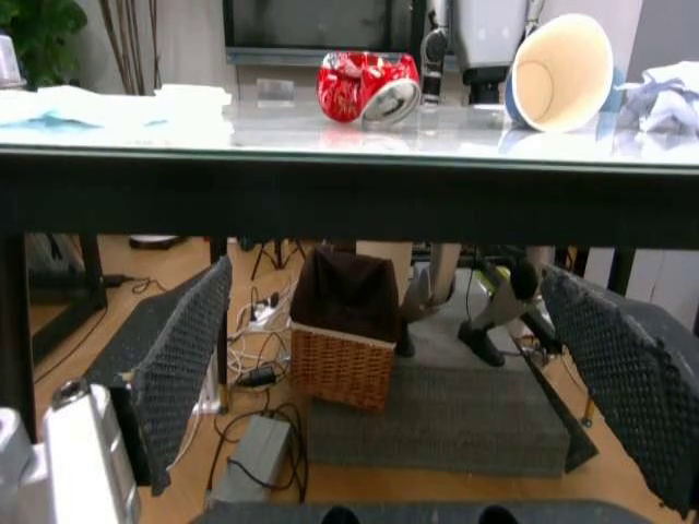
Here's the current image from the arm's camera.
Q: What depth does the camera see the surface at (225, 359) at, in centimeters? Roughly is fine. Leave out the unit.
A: 112
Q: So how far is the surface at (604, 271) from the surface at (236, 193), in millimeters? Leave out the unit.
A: 1984
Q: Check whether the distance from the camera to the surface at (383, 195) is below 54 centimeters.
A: Yes
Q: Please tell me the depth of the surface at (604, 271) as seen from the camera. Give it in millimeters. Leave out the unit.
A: 1706
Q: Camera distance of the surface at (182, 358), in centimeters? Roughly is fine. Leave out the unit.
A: 8
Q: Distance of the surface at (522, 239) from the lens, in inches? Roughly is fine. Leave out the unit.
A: 9
